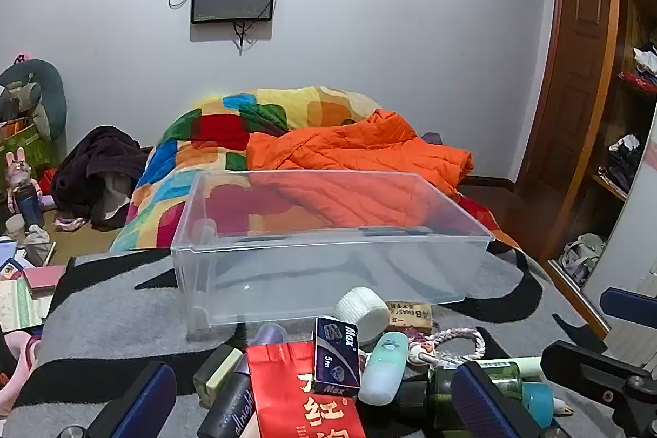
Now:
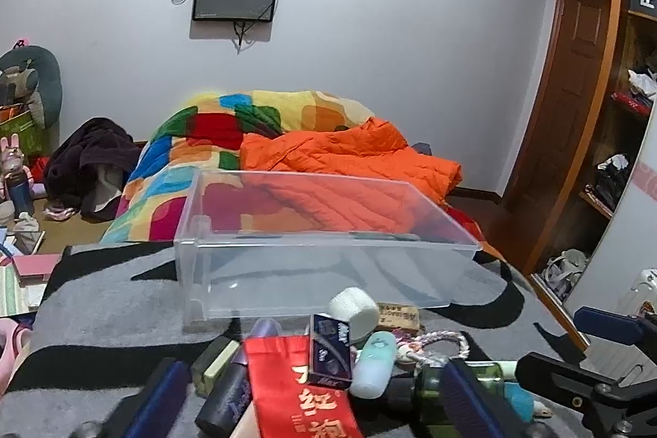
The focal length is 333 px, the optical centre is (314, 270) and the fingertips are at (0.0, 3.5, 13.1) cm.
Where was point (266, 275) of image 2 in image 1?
[274, 277]
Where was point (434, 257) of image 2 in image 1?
[447, 250]
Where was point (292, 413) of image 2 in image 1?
[297, 424]
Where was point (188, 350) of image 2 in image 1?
[192, 359]
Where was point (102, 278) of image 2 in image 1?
[107, 288]
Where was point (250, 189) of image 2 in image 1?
[258, 189]
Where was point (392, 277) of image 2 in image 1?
[404, 273]
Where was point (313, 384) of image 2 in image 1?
[318, 392]
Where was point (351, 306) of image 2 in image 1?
[359, 307]
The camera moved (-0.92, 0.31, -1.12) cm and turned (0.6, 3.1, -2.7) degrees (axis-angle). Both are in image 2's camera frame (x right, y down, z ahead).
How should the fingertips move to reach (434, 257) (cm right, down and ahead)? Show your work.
Match in image 1: (447, 250)
Lens distortion: small
Without the rotation = (447, 250) rotated by (-0.6, -3.1, 2.7) degrees = (427, 260)
Parallax in x = 427 − 434 = -7 px, too small to triangulate
Depth by eye ≈ 27.0 cm
Right of the camera ≈ 10.2 cm
Down from the camera ≈ -1.1 cm
Offset = (right, down, depth) − fingertips = (10.2, -1.1, 27.0) − (0.0, 3.5, 13.1) = (10.2, -4.6, 13.9) cm
Would the fingertips close on that exact spot? no
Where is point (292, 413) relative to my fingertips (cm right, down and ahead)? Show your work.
Match in image 1: (297, 424)
Lens distortion: small
Without the rotation = (297, 424) rotated by (-0.6, -3.1, 2.7) degrees = (271, 428)
Parallax in x = 271 − 292 = -21 px
Pixels from centre = 271 − 314 = -43 px
Depth = (focal length × move right − pixels from centre × move ahead) ÷ parallax = (333 × (-0.92) − (-43) × (-1.12)) ÷ (-21) = (-306.36 − 48.16) ÷ (-21) = -354.52 ÷ (-21) = 16.9 cm
Right of the camera ≈ -1.2 cm
Down from the camera ≈ 7.8 cm
Offset = (right, down, depth) − fingertips = (-1.2, 7.8, 16.9) − (0.0, 3.5, 13.1) = (-1.2, 4.3, 3.8) cm
Would the fingertips close on that exact spot? no
